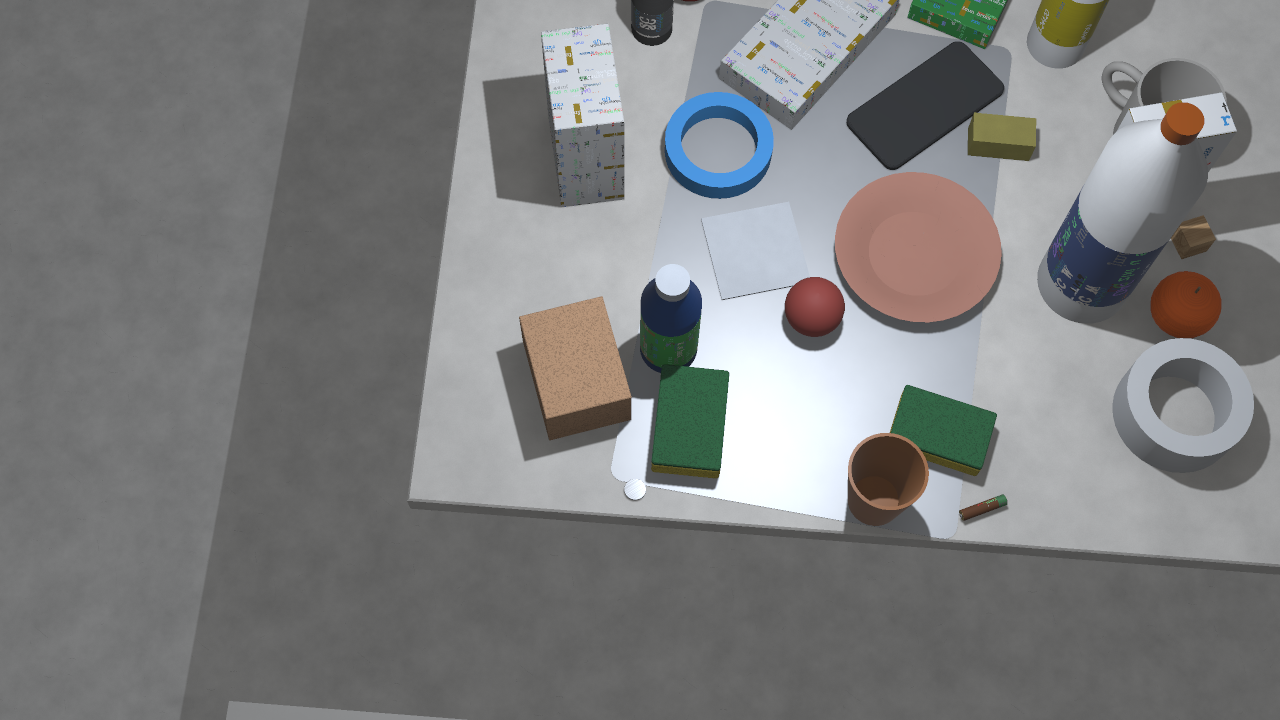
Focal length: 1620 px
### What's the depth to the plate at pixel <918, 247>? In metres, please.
1.57 m

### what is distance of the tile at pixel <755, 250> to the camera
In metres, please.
1.57 m

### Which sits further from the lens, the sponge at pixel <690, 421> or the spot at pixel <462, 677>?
the spot at pixel <462, 677>

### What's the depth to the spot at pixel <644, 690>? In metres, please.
2.25 m

